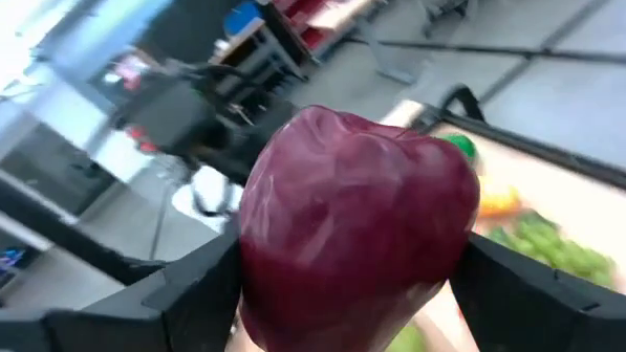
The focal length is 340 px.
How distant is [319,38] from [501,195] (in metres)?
4.219

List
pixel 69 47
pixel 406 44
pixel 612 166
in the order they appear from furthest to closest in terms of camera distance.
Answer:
pixel 69 47 > pixel 406 44 > pixel 612 166

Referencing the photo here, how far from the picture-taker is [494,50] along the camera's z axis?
235.7 centimetres

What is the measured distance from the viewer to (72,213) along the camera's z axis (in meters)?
5.165

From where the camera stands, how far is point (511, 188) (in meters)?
0.500

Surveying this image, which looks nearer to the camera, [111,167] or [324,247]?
[324,247]

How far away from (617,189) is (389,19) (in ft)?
13.560

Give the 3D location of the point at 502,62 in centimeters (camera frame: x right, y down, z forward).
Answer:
(122.7, -73.5, 220.2)

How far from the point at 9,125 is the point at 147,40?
2.311 m

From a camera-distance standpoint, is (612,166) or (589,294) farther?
(612,166)

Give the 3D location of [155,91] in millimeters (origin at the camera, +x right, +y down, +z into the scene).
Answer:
(-133, -71, 286)

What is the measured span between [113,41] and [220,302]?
17.169ft

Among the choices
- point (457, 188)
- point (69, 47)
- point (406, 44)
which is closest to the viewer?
point (457, 188)

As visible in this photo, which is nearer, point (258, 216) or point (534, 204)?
point (258, 216)

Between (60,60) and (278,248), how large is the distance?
5.509 m

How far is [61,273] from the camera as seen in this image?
4.474m

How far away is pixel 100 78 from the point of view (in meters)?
4.472

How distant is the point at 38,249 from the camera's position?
16.187ft

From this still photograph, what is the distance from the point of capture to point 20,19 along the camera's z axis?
368.9 centimetres

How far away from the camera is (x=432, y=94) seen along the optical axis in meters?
2.443

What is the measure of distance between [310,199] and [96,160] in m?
5.964

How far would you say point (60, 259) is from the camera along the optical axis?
4912 mm

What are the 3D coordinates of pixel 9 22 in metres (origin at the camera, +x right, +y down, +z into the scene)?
(-3.262, -1.652, 3.614)
